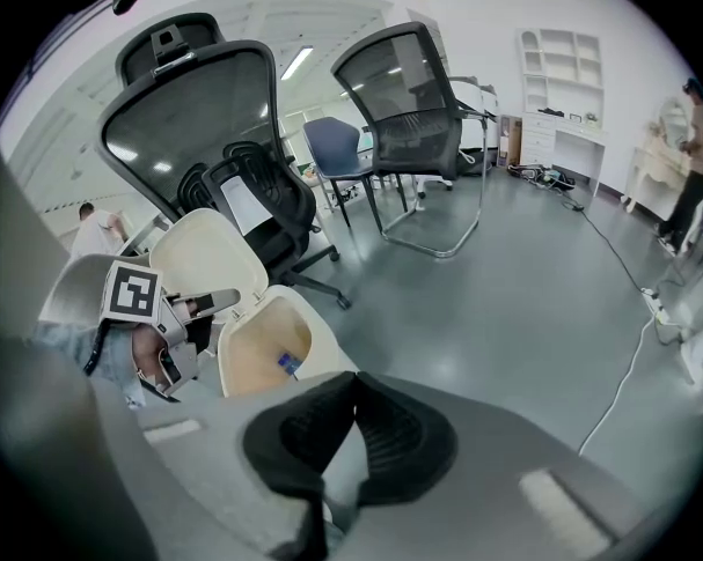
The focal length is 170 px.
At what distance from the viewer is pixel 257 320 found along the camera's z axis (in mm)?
392

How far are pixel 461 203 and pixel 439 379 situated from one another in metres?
1.332

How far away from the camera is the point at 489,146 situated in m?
1.537

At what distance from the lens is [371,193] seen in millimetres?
1012

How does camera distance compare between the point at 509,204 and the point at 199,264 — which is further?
the point at 509,204

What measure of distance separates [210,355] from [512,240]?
1.966 metres

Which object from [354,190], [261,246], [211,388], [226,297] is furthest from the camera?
[354,190]

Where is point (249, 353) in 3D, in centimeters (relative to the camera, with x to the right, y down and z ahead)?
(-25.6, 18.1, 38.3)

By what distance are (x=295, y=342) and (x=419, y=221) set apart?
1.109 meters

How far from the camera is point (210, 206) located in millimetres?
430

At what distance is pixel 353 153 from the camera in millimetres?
1169

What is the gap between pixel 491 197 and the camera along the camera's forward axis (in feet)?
3.797

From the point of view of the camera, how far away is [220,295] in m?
0.226

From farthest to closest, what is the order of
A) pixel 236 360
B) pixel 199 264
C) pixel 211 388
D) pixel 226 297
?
1. pixel 211 388
2. pixel 236 360
3. pixel 199 264
4. pixel 226 297

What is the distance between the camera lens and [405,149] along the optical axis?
682 millimetres

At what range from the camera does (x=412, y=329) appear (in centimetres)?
64.1

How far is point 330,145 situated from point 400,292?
1122 millimetres

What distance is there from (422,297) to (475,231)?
62.0 cm

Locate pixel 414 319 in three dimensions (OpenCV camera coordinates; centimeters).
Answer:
(25.1, 15.8, 66.7)

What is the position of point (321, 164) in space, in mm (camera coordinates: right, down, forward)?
(-211, -799, 1075)

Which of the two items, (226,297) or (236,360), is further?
(236,360)

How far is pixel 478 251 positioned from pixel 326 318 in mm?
872

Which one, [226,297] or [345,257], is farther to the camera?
[345,257]
